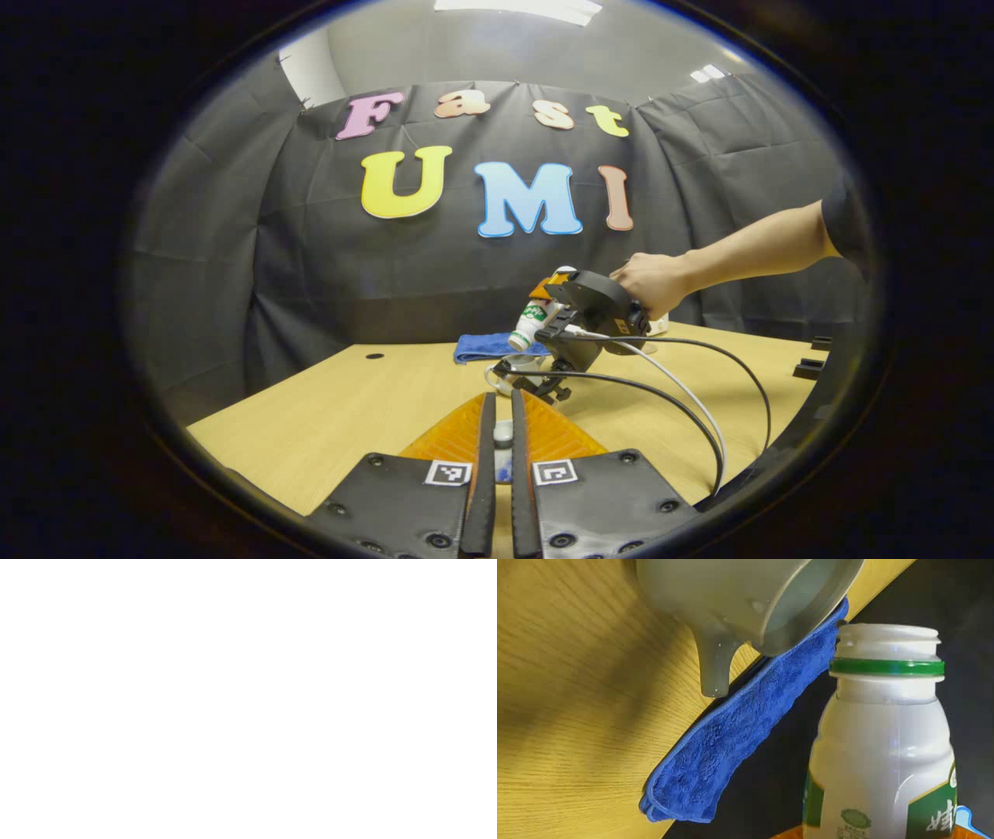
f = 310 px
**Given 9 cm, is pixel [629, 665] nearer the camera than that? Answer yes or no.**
no

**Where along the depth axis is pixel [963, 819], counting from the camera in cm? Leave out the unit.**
35.9

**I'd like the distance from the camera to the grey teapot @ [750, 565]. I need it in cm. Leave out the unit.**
8.3

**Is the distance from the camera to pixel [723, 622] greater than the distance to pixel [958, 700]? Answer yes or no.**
no

